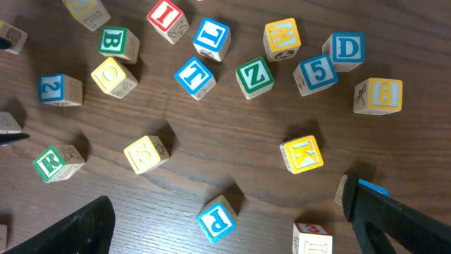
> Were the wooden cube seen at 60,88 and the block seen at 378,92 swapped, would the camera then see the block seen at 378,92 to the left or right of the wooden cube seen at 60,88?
left
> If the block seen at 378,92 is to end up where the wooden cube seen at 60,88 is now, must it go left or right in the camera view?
left
